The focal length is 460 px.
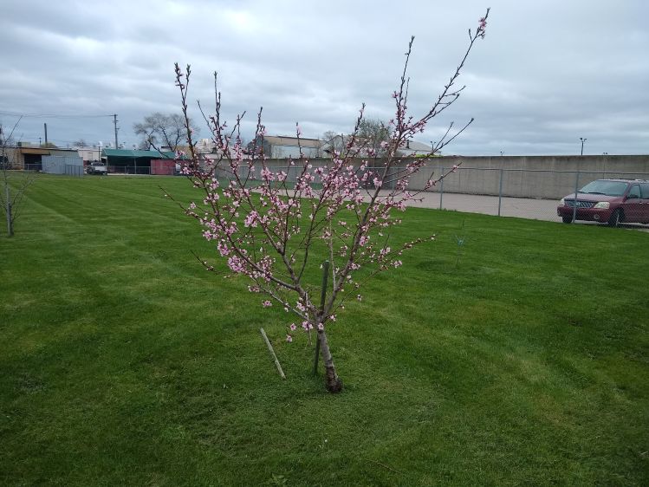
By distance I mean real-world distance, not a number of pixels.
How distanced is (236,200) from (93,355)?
233cm

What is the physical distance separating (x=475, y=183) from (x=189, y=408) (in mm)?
30110

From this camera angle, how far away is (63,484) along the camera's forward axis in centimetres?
282

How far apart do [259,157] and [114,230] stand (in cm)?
955

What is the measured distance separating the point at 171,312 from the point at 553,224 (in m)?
13.1

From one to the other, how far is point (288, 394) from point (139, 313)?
104 inches

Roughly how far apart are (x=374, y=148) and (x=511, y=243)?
7.86 metres

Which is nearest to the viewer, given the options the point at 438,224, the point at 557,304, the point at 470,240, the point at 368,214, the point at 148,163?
the point at 368,214

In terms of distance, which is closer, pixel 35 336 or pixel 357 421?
pixel 357 421

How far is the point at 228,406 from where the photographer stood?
145 inches

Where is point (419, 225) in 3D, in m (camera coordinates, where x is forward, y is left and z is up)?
(14.14, -2.92, 0.54)

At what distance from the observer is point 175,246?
9769 mm

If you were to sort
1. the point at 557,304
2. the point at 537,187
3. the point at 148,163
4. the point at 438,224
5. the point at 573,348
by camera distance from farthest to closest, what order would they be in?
the point at 148,163 → the point at 537,187 → the point at 438,224 → the point at 557,304 → the point at 573,348

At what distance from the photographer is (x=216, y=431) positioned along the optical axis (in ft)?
11.1

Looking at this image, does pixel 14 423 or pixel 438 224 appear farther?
pixel 438 224

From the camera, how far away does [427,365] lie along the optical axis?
442 cm

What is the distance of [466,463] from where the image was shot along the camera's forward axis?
3.09m

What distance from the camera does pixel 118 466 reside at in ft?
9.78

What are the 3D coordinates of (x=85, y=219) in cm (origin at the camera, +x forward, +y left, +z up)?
(1373, 710, 71)

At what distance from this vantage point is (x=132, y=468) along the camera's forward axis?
2978 mm

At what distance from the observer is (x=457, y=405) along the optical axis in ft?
12.3

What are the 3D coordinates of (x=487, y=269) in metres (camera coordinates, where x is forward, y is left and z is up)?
(8.05, -2.84, -0.46)

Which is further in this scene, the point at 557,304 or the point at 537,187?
the point at 537,187
